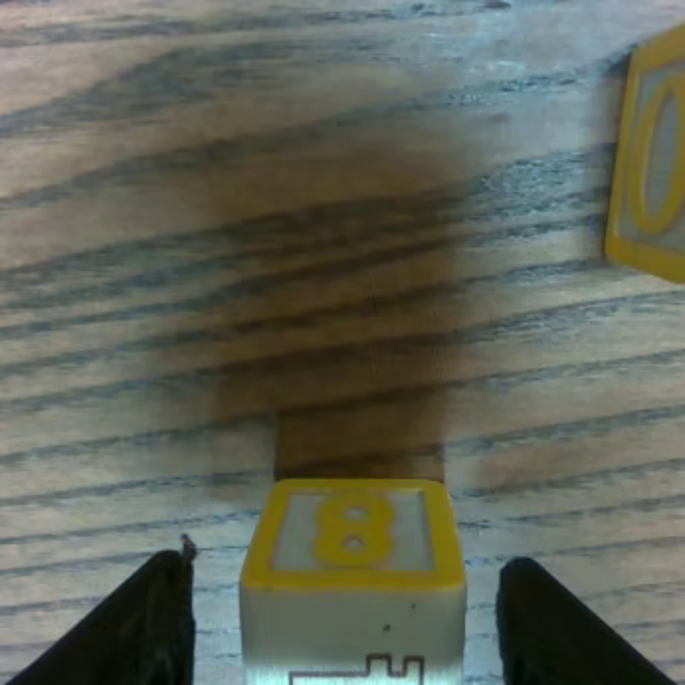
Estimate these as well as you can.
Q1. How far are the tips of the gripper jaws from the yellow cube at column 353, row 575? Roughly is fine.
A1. Approximately 1 centimeter.

